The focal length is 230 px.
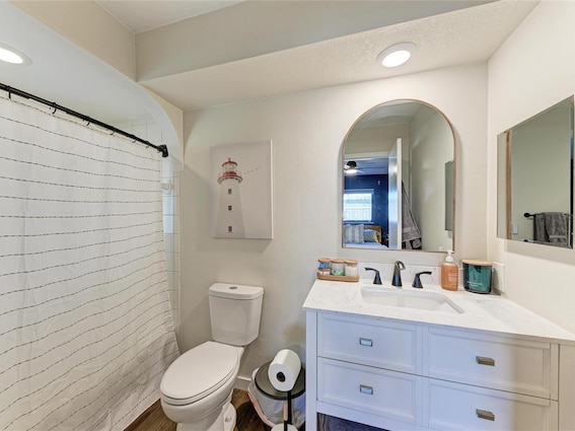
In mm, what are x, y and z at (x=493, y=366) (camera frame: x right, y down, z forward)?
(754, 559, 916)

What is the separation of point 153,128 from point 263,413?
2.26 meters

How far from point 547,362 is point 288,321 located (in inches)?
46.7

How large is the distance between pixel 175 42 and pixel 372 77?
46.2 inches

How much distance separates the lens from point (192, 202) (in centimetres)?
181

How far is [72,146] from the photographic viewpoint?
1104 mm

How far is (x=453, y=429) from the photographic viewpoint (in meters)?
0.95

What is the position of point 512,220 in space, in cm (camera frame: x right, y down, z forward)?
(103, 2, 115)

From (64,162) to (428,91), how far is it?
6.49ft

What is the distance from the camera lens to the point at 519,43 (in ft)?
3.60

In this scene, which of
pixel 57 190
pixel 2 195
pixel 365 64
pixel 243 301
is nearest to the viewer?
pixel 2 195

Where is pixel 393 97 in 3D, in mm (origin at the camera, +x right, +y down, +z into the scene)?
(624, -701, 1437)

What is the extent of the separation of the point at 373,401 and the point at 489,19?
66.7 inches

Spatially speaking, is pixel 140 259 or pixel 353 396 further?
pixel 140 259

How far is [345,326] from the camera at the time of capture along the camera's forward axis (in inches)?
41.4

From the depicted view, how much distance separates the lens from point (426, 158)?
1426mm

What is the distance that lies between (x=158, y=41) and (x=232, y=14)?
19.3 inches

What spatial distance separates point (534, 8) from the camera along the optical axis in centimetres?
101

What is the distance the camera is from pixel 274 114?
1.63 m

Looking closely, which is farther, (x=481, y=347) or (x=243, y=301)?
(x=243, y=301)

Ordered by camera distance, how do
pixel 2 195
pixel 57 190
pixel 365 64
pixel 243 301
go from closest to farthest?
pixel 2 195, pixel 57 190, pixel 365 64, pixel 243 301

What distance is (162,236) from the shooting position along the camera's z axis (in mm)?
1726

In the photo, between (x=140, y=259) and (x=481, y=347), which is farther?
(x=140, y=259)
